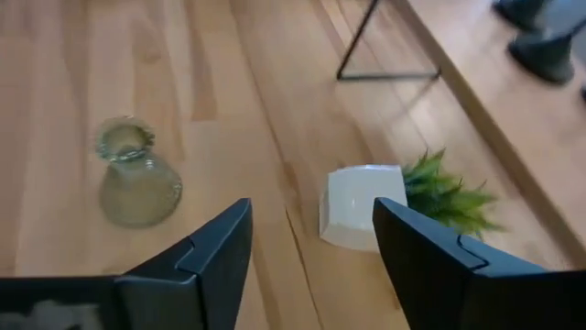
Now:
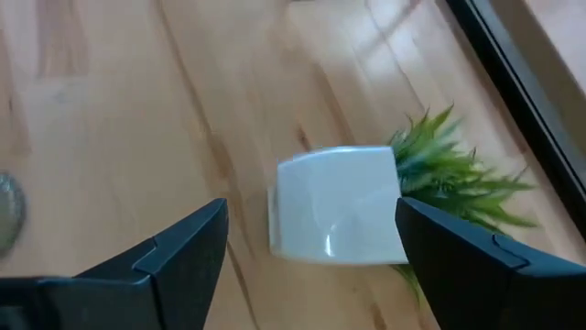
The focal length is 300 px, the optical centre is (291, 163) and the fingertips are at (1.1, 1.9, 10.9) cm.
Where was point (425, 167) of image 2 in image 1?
[420, 181]
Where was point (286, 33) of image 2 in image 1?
[334, 103]
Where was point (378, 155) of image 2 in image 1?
[392, 172]
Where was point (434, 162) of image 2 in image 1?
[426, 178]
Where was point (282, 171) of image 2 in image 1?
[331, 177]
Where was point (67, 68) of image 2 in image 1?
[206, 114]
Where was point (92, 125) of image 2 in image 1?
[218, 148]
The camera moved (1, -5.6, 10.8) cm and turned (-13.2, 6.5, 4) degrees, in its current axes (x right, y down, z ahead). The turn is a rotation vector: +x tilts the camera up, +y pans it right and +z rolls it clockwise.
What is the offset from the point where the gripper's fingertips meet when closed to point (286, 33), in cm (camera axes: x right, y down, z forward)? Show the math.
In image 1: (334, 103)
Lens distortion: small
Corrected for the turn = (334, 103) rotated by (13.2, -6.5, -4) degrees = (294, 25)
Disparity in x = 294 − 286 = 8 px, too small to triangulate
Depth ≈ 26.9 cm
Right of the camera = (x − centre x) × depth / focal length = (286 − 291) × 26.9 / 300 = -0.4 cm
Down from the camera = (y − centre y) × depth / focal length = (33 − 163) × 26.9 / 300 = -11.7 cm
From the fingertips = (right, down, depth) − fingertips = (-0.4, -11.7, 26.9) − (1.1, 1.9, 10.9) = (-1.5, -13.6, 16.0) cm
Would the fingertips close on that exact spot? no
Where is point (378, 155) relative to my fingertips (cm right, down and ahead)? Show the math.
In image 1: (392, 172)
Lens distortion: small
Corrected for the turn = (392, 172) rotated by (13.2, -6.5, -4) degrees = (355, 97)
Disparity in y = 97 − 155 = -58 px
Pixels from centre = 97 − 163 = -66 px
Depth = (focal length × move down − pixels from centre × move ahead) / disparity = (300 × (-5.6) − (-66) × 10.8) / (-58) = (-1680 − (-712.8)) / (-58) = -967.2 / (-58) = 16.7 cm
Right of the camera = (x − centre x) × depth / focal length = (378 − 291) × 16.7 / 300 = 4.8 cm
Down from the camera = (y − centre y) × depth / focal length = (155 − 163) × 16.7 / 300 = -0.4 cm
From the fingertips = (right, down, depth) − fingertips = (4.8, -0.4, 16.7) − (1.1, 1.9, 10.9) = (3.7, -2.3, 5.8) cm
Would the fingertips close on that exact spot? no
